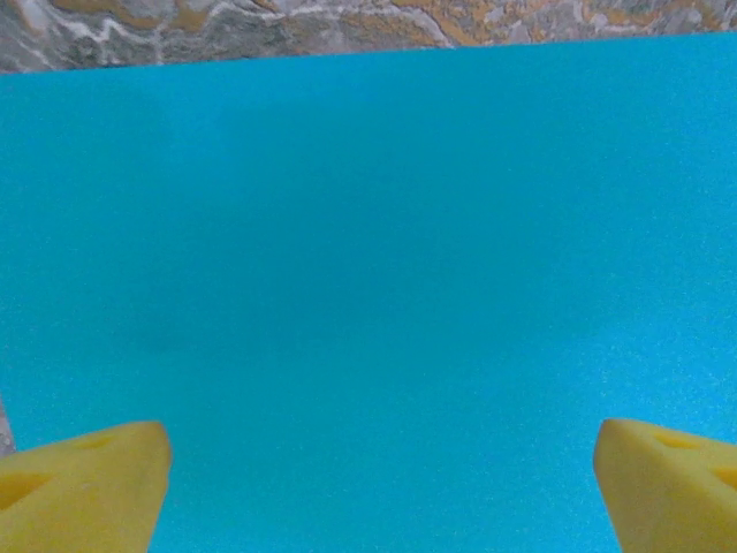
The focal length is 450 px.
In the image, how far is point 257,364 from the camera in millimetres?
112

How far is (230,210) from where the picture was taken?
0.330 feet

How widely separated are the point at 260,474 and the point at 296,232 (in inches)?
2.66

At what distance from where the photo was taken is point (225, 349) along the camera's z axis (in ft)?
0.362

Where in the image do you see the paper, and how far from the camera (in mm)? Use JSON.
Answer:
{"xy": [369, 265], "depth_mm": 106}

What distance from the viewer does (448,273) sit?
0.353ft

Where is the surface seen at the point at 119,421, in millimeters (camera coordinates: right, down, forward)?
(-65, 37, 114)

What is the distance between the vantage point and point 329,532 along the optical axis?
0.421ft

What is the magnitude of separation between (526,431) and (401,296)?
0.052 meters

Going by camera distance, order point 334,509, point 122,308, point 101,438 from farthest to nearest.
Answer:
point 334,509 → point 122,308 → point 101,438

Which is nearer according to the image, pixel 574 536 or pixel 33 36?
pixel 33 36

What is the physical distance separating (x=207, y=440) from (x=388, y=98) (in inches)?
3.77

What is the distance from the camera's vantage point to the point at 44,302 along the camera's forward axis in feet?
0.340

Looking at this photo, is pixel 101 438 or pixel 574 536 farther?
pixel 574 536

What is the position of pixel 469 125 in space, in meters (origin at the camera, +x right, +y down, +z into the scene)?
(0.021, -0.033, 0.098)

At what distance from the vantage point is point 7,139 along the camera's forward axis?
0.093m

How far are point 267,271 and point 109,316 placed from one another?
39 mm

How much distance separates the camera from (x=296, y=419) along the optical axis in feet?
0.385
